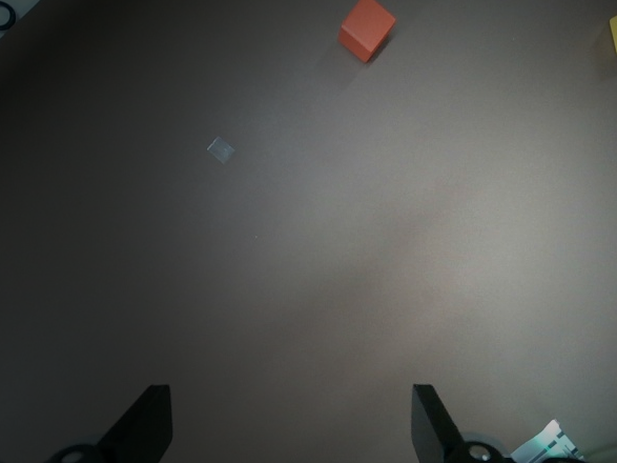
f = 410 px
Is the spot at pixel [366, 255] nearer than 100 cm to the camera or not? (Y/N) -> Y
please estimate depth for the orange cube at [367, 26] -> about 49.7 cm
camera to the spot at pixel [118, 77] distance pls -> about 53.5 cm
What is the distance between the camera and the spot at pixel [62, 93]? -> about 53.5 cm
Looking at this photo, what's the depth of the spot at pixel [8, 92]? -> about 53.2 cm
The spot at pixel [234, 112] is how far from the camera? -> about 54.5 cm
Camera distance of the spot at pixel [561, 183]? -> about 57.0 cm
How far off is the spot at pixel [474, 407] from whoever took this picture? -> about 61.0 cm
